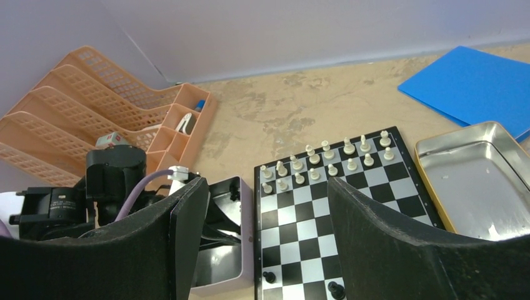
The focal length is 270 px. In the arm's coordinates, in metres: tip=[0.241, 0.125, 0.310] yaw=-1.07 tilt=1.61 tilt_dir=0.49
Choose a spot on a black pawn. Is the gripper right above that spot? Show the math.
Black pawn: at (335, 289)
Where the gripper would land: (357, 299)
Offset right in the picture ≈ -0.025 m
Offset up in the picture ≈ 0.013 m
Picture right, in the arm's axes = (cos(yaw), sin(yaw)) = (cos(-1.07), sin(-1.07)) = (0.480, -0.877)
Picture up, in the arm's axes = (-sin(yaw), cos(yaw)) = (0.877, 0.480)
Move = offset right * picture right + offset up * picture up = -0.025 * (0.480, -0.877) + 0.013 * (0.877, 0.480) = (-0.001, 0.028) m
New position = tip + move = (0.241, 0.125) + (-0.001, 0.028) = (0.240, 0.153) m
Distance to move = sqrt((-0.001)^2 + 0.028^2) = 0.028 m
Lined up (within 0.02 m)? 0.028 >= 0.02, so no
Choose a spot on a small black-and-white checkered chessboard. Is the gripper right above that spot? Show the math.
Small black-and-white checkered chessboard: at (295, 248)
Where the gripper would land: (357, 299)
Offset right in the picture ≈ -0.080 m
Offset up in the picture ≈ 0.080 m
Picture right, in the arm's axes = (cos(yaw), sin(yaw)) = (cos(-1.07), sin(-1.07)) = (0.480, -0.877)
Picture up, in the arm's axes = (-sin(yaw), cos(yaw)) = (0.877, 0.480)
Move = offset right * picture right + offset up * picture up = -0.080 * (0.480, -0.877) + 0.080 * (0.877, 0.480) = (0.032, 0.109) m
New position = tip + move = (0.241, 0.125) + (0.032, 0.109) = (0.273, 0.234) m
Distance to move = sqrt(0.032^2 + 0.109^2) = 0.114 m
Lined up (within 0.02 m)? 0.114 >= 0.02, so no
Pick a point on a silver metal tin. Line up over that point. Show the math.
Silver metal tin: at (472, 159)
Where the gripper would land: (357, 299)
Offset right in the picture ≈ 0.205 m
Offset up in the picture ≈ 0.176 m
Picture right, in the arm's axes = (cos(yaw), sin(yaw)) = (cos(-1.07), sin(-1.07)) = (0.480, -0.877)
Picture up, in the arm's axes = (-sin(yaw), cos(yaw)) = (0.877, 0.480)
Move = offset right * picture right + offset up * picture up = 0.205 * (0.480, -0.877) + 0.176 * (0.877, 0.480) = (0.253, -0.095) m
New position = tip + move = (0.241, 0.125) + (0.253, -0.095) = (0.494, 0.030) m
Distance to move = sqrt(0.253^2 + (-0.095)^2) = 0.270 m
Lined up before the move (within 0.02 m)? 0.270 >= 0.02, so no
